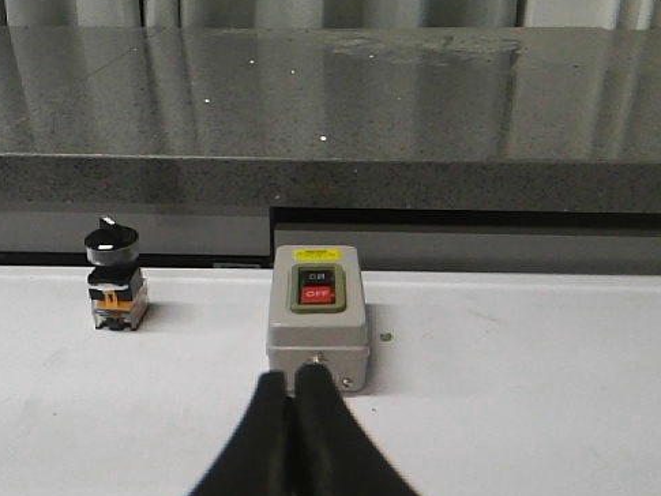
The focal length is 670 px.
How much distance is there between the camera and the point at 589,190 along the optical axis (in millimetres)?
493

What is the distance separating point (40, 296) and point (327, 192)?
22.8cm

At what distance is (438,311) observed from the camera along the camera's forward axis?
1.590ft

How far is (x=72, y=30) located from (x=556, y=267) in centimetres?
79.7

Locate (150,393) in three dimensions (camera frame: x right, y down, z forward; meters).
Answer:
(-0.107, 0.087, 0.397)

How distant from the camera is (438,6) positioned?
109.4 centimetres

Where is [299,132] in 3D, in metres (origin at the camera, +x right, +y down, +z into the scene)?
(-0.026, -0.094, 0.544)

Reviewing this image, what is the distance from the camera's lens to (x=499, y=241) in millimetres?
530

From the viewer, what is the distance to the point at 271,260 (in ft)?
1.79

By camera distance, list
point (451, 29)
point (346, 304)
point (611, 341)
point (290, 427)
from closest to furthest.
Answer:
point (290, 427)
point (346, 304)
point (611, 341)
point (451, 29)

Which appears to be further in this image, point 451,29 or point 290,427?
point 451,29

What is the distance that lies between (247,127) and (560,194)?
250 millimetres

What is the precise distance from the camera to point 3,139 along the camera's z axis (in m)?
0.52

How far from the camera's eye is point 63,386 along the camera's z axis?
0.40 meters

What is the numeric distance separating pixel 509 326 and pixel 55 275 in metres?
0.34

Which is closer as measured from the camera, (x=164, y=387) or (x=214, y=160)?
(x=164, y=387)

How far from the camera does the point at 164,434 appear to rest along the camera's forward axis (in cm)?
36.8

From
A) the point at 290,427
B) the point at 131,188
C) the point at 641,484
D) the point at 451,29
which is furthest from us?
the point at 451,29

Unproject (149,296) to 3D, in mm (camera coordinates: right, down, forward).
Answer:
(-135, 36, 494)

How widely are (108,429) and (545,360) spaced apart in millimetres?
269

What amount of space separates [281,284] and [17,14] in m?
0.88

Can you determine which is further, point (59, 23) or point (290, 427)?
point (59, 23)

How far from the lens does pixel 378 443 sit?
1.202 ft
